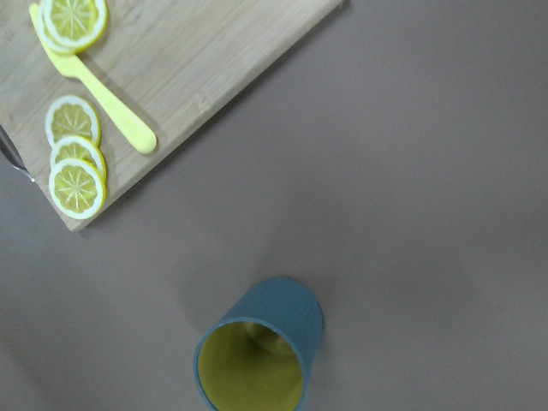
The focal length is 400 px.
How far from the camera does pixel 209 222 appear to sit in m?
0.368

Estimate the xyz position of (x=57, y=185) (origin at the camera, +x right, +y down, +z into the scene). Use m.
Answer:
(-0.205, -0.018, 0.373)

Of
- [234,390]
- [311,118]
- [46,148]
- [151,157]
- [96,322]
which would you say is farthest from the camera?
[96,322]

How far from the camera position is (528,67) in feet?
0.939

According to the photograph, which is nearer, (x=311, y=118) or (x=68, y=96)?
(x=311, y=118)

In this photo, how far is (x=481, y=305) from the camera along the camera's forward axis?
0.319 m

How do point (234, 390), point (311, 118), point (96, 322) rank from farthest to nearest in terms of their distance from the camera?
point (96, 322) > point (311, 118) > point (234, 390)

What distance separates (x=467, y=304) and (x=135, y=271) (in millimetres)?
306

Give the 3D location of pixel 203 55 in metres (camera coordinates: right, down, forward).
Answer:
(-0.059, -0.123, 0.328)

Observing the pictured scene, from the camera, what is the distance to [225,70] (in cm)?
32.6

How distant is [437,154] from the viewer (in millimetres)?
311

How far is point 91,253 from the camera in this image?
0.406m

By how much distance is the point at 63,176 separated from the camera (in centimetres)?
36.9

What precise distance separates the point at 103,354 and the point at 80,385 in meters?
0.054

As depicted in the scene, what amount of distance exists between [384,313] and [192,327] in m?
0.185

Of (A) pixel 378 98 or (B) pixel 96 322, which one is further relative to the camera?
(B) pixel 96 322

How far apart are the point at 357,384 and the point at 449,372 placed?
0.079 meters

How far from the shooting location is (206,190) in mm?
364

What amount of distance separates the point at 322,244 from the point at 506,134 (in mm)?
166

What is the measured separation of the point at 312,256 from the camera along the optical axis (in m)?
0.349

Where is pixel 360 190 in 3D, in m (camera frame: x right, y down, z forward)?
(0.071, -0.011, 0.330)

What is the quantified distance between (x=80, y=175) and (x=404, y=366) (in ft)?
1.104
